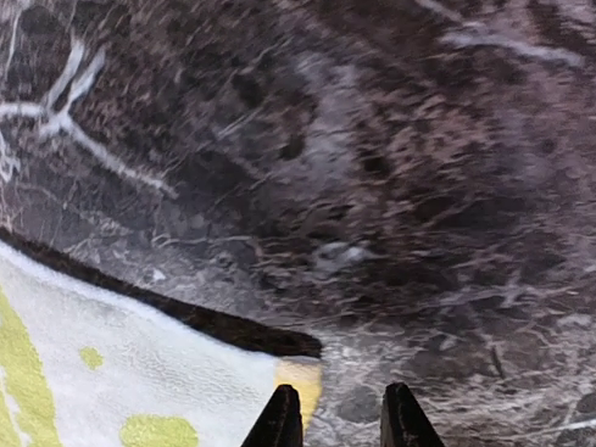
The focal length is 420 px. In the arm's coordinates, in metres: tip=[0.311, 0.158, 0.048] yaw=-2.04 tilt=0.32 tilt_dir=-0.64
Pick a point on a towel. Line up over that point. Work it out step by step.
Towel: at (89, 385)
Going straight down, the gripper lands at: (336, 345)
Offset right in the picture ≈ -0.092 m
Offset up in the picture ≈ -0.023 m
Picture right, in the arm's axes = (cos(yaw), sin(yaw)) = (cos(-2.04), sin(-2.04)) = (-0.452, -0.892)
Picture up, in the arm's axes = (-sin(yaw), cos(yaw)) = (0.892, -0.452)
Move = offset right × picture right + offset up × picture up = -0.092 × (-0.452, -0.892) + (-0.023) × (0.892, -0.452) = (0.021, 0.092) m
Target = tip + move = (0.311, 0.158) + (0.021, 0.092) = (0.332, 0.250) m
Distance to move = √(0.021² + 0.092²) = 0.094 m
Lined up already (within 0.02 m)? 0.094 ≥ 0.02, so no
